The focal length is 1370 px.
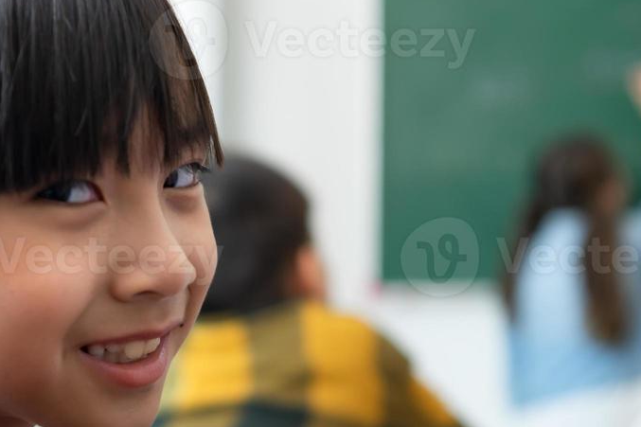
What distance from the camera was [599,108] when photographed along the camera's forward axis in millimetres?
4348

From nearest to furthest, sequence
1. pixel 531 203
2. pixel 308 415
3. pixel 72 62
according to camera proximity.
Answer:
1. pixel 72 62
2. pixel 308 415
3. pixel 531 203

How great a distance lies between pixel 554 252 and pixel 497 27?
2.66 feet

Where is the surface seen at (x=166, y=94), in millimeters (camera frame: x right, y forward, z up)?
(-80, 709, 61)

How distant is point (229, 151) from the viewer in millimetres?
2595

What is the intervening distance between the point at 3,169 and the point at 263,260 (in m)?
1.59

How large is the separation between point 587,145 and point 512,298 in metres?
0.50

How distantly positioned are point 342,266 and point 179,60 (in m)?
3.69

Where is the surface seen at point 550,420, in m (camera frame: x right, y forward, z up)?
(0.67, 4.03, -0.61)

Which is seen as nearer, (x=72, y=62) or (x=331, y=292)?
(x=72, y=62)

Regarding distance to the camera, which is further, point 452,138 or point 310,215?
point 452,138

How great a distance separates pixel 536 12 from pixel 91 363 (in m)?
3.85

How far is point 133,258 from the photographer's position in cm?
67

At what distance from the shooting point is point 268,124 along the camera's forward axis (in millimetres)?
4460

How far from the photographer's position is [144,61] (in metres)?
0.70

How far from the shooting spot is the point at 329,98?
445 centimetres

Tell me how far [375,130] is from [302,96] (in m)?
0.26

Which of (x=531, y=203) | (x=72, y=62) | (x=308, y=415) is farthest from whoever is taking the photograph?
(x=531, y=203)

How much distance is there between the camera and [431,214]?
14.5 ft

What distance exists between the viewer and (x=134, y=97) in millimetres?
686

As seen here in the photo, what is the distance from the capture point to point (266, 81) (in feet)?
14.7

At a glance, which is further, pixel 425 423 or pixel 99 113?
pixel 425 423

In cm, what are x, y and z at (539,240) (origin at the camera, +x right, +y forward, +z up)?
(64, 409, -8)
